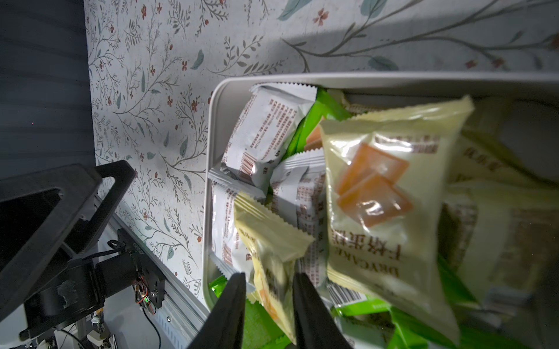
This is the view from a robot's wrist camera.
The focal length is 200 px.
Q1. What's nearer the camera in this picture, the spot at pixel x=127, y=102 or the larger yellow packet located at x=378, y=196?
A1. larger yellow packet located at x=378, y=196

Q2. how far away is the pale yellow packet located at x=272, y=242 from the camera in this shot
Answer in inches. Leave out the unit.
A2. 3.8

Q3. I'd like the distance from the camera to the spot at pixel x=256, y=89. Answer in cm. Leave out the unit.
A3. 13.6

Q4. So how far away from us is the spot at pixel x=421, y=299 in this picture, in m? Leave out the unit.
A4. 0.077

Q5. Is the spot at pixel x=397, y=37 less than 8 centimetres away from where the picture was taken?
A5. No.

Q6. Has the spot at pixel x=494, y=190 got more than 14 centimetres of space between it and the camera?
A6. No.

